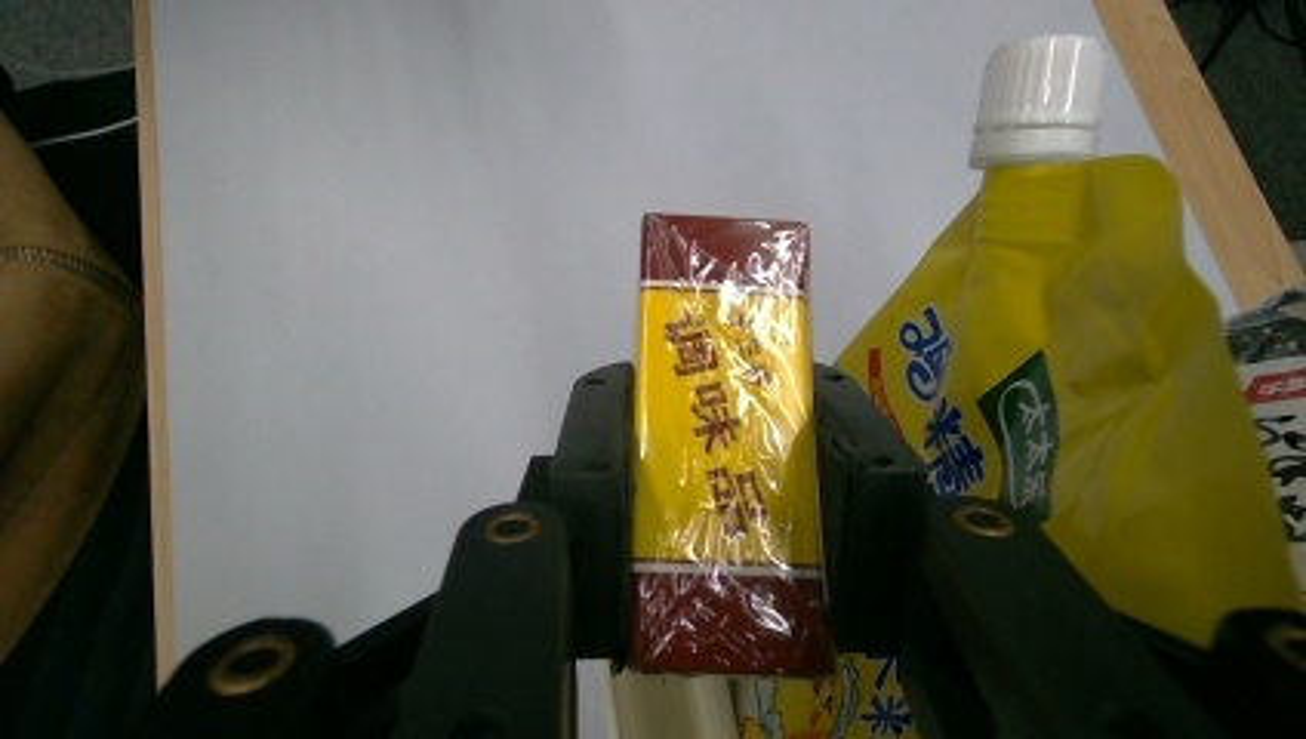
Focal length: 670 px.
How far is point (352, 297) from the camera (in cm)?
29.1
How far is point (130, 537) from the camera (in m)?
0.304
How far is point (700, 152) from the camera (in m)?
0.333
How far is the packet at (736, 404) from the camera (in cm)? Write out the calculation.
Real span ≈ 6.4 cm
Opposite edges: (731, 673), (740, 221)
Apparent span = √((740 − 731)² + (673 − 221)²) = 452 px
Distance = focal length × real span / apparent span = 670 × 6.4 / 452 = 9.5 cm
